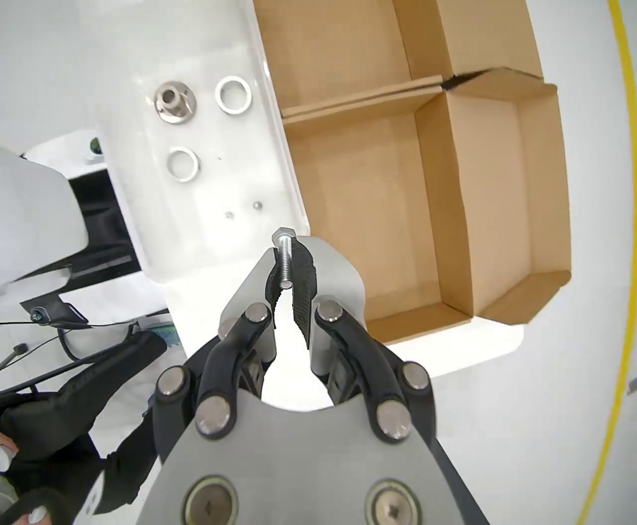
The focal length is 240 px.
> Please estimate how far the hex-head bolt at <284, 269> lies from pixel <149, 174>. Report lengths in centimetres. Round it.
34 centimetres
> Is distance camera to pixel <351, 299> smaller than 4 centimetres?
no
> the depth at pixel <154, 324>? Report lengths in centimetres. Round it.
100 centimetres
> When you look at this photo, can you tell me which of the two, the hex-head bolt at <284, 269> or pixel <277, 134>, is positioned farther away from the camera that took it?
pixel <277, 134>
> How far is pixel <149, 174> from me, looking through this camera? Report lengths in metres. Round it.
0.35 metres
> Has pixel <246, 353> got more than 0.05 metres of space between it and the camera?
yes
